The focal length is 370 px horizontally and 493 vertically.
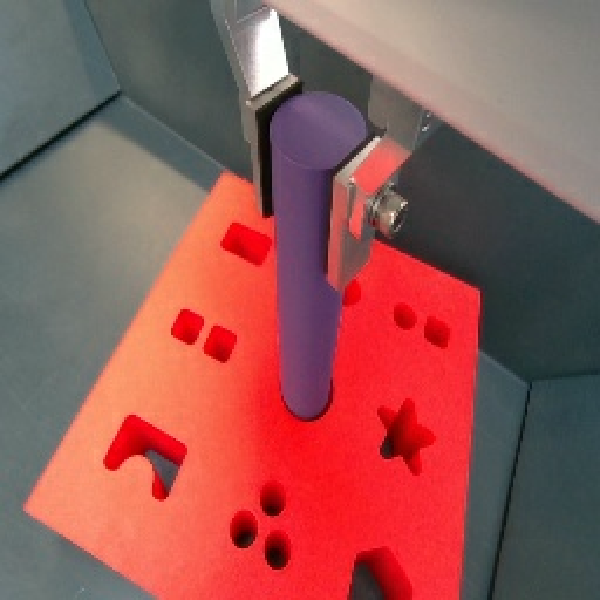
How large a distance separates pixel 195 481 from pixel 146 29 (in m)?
0.331

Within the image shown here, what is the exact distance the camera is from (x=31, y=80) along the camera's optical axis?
373mm

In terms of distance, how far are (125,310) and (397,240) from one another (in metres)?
0.243

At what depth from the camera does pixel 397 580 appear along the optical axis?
20.8cm

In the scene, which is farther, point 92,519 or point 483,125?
point 92,519

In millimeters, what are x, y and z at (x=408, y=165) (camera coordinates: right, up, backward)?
(93, 81, -293)

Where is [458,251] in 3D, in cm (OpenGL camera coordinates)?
(13.7, 3.0, -30.3)

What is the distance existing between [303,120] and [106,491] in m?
0.181

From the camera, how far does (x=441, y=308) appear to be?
0.919 ft

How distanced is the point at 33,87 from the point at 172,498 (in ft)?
1.186

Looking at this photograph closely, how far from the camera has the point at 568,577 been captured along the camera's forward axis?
0.218 meters

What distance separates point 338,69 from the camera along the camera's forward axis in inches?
11.11

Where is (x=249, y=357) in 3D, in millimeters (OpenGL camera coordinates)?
(-29, -29, -246)

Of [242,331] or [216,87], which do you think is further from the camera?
[216,87]

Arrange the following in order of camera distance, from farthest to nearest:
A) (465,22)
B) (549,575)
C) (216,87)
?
(216,87)
(549,575)
(465,22)

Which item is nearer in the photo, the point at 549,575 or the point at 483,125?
the point at 483,125

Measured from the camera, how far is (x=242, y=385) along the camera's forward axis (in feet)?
0.775

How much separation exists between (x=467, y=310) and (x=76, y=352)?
1.008ft

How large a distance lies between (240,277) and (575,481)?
25.5 centimetres

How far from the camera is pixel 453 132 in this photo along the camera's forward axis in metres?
0.262

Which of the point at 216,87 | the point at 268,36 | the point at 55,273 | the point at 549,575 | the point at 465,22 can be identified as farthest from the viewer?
the point at 216,87

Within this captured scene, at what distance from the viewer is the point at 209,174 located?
0.390m

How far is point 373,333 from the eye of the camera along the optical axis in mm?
264
